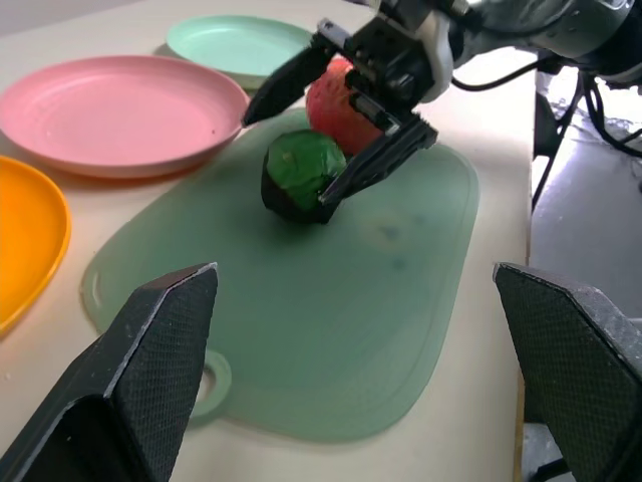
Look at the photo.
Is the dark green knobbly ball at (x=301, y=173) more distant from the camera than 0.18m? Answer: Yes.
which one is more distant the point at (x=249, y=414) or the pink-red apple at (x=339, y=97) Answer: pink-red apple at (x=339, y=97)
how much behind the point at (x=194, y=289) is the point at (x=67, y=130)
Measure in metres. Digits only. Answer: 0.233
